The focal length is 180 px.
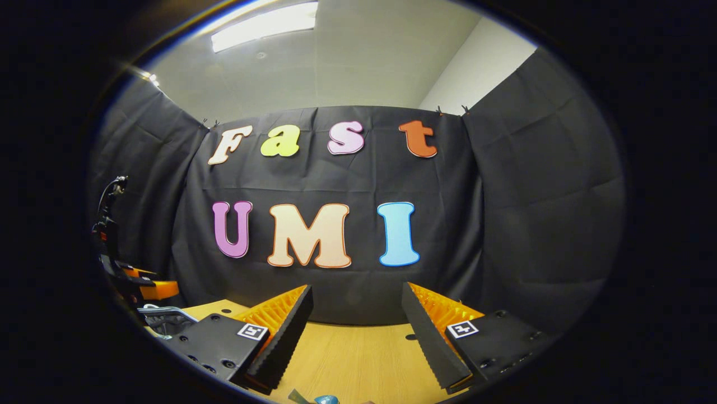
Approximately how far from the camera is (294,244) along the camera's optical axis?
0.726 metres

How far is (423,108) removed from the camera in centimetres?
211.2

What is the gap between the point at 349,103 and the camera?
2343mm

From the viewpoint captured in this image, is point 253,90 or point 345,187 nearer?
point 345,187

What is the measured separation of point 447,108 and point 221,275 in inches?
97.31

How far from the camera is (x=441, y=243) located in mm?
744

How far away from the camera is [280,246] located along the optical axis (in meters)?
0.718

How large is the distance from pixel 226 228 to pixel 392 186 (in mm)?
879

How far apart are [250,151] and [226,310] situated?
1024mm

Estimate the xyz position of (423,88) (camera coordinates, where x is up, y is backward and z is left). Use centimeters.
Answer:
(190.2, -188.6, -91.2)

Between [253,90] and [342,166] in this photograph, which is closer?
[342,166]

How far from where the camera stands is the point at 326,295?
67.7 cm

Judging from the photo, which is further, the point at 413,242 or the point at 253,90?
the point at 253,90

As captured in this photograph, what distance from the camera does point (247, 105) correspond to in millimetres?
2075

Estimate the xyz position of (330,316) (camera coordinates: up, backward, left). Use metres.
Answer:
(-0.552, -0.654, 0.127)

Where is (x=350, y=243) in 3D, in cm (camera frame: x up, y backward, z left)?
(-17.7, -74.3, 3.3)

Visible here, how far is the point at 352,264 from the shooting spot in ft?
2.350

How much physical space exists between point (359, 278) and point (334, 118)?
0.991m

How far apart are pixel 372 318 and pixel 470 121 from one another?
1.393 m

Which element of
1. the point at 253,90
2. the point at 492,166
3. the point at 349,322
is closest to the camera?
the point at 349,322

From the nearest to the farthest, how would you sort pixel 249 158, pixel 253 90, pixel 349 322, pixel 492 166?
pixel 349 322
pixel 492 166
pixel 249 158
pixel 253 90

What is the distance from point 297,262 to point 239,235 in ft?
1.084

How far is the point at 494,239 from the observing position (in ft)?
2.269
